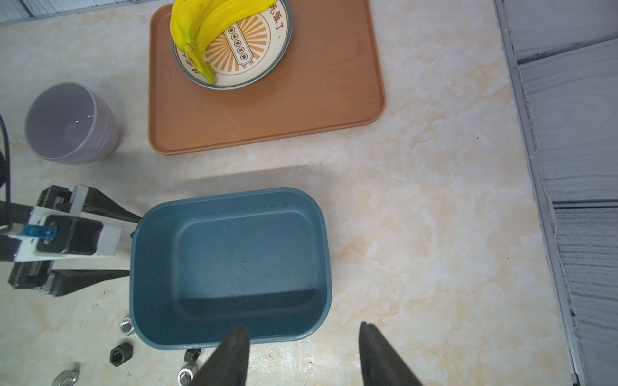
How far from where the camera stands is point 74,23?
41.6 cm

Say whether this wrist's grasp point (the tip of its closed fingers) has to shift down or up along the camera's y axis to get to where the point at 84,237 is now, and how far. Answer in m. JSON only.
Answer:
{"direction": "up", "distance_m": 0.022}

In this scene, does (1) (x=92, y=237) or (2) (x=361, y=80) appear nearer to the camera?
(1) (x=92, y=237)

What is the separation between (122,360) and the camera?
31.3cm

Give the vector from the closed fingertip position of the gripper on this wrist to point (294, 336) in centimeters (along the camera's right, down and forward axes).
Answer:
(-1.3, 8.5, 14.6)

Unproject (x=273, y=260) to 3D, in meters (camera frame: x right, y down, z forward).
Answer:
(-0.046, 0.075, 0.317)

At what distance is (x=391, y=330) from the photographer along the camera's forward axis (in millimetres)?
290

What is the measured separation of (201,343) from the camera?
0.815ft

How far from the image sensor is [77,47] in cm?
40.7

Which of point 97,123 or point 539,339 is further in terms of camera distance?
point 97,123

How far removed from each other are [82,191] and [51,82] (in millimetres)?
331

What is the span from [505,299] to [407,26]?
0.406 m

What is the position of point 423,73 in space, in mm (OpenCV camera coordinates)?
(186, -193, 339)

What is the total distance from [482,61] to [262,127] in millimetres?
355

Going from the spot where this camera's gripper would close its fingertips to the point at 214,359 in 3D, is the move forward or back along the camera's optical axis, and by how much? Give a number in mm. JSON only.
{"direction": "back", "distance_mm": 23}

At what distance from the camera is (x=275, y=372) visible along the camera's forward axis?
0.296 metres

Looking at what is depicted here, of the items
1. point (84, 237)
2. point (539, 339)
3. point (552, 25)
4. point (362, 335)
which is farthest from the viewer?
point (552, 25)

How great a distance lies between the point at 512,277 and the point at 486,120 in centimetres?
21.0

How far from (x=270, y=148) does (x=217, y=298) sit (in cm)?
22.5

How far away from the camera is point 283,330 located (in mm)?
257

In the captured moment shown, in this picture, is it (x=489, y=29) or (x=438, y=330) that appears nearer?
(x=438, y=330)

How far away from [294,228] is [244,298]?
118 mm

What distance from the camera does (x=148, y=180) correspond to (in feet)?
1.160

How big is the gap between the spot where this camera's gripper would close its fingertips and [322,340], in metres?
0.236

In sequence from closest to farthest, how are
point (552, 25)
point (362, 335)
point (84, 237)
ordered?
point (362, 335), point (84, 237), point (552, 25)

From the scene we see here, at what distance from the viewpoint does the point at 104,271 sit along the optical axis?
0.862 ft

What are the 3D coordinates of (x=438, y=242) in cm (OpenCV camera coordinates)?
(18.6, 4.7, 30.2)
